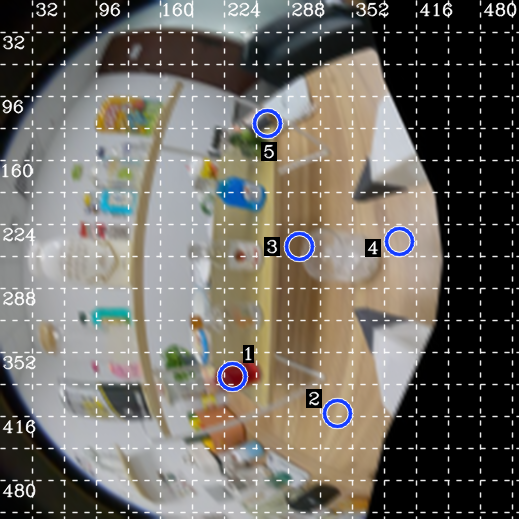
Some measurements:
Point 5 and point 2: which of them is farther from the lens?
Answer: point 2
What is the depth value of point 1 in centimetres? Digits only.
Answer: 24.2
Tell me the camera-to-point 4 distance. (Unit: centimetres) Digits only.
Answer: 26.3
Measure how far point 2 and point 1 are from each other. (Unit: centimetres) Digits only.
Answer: 26.9
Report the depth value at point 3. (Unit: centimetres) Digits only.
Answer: 43.5
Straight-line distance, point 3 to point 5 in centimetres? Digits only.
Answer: 27.2
